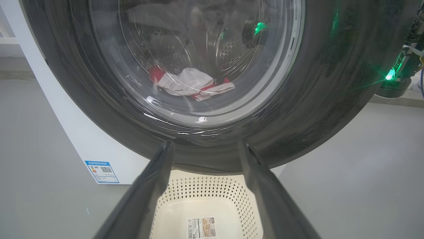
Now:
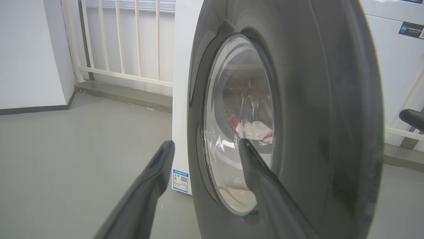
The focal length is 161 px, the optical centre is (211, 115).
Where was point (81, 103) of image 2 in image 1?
out of view
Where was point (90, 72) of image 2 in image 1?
out of view
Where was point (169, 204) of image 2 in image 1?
[97, 203]
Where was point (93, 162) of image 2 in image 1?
out of view
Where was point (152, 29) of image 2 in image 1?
out of view
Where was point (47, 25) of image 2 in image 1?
out of view
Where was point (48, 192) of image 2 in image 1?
out of view
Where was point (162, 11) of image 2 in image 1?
out of view
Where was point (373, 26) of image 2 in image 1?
out of view
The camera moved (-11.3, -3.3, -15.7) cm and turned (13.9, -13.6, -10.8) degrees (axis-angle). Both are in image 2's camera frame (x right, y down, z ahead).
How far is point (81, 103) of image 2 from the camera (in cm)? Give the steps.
In image 1: out of view, so can't triangulate
Depth ≈ 124.4 cm
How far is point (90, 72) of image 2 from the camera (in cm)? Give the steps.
In image 1: out of view, so can't triangulate
Depth ≈ 126.9 cm
